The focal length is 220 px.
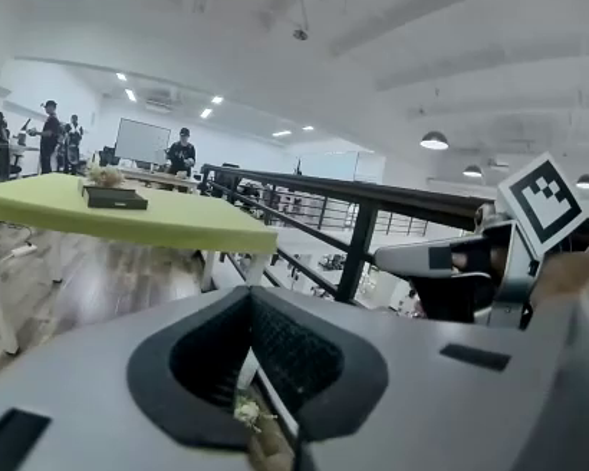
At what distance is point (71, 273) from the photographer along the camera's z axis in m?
1.082

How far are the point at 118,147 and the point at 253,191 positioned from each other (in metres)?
3.205

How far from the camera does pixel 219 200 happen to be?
140.3 cm

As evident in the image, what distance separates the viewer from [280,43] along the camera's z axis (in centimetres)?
274.6

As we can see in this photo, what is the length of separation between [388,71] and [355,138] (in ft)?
4.991

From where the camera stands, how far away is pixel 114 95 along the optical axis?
3.504 meters

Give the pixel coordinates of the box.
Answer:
(117, 196)

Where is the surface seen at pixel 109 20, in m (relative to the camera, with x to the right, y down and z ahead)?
(-2.444, -2.887, 1.327)

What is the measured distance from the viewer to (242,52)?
2.503m

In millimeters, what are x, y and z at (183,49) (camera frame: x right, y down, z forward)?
(-1490, -2608, 2061)

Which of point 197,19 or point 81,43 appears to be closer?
point 81,43

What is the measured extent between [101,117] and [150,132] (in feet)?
6.820

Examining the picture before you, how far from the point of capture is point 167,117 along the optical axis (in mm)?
4575

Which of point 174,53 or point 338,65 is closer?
point 174,53

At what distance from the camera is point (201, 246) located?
0.738 m

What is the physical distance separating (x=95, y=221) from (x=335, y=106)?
14.015ft

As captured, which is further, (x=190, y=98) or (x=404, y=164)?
(x=404, y=164)

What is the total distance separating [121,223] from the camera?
1.801 feet
